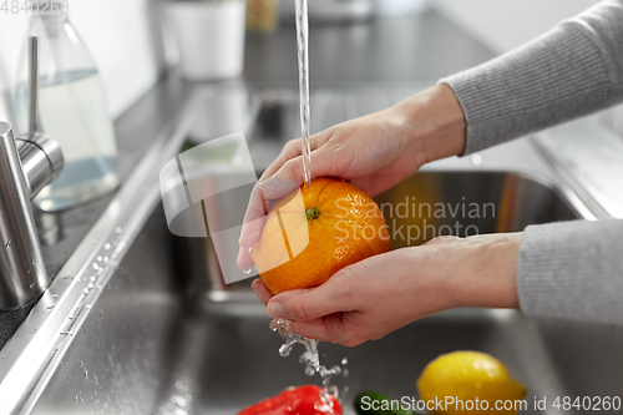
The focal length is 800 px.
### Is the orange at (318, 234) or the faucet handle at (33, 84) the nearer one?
It looks like the orange is nearer.

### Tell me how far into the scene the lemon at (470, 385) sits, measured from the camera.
The camera is 0.589 m from the lemon at (470, 385).

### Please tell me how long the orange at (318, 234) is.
0.084 m or so.

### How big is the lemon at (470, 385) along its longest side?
I make the lemon at (470, 385) about 0.080 m.

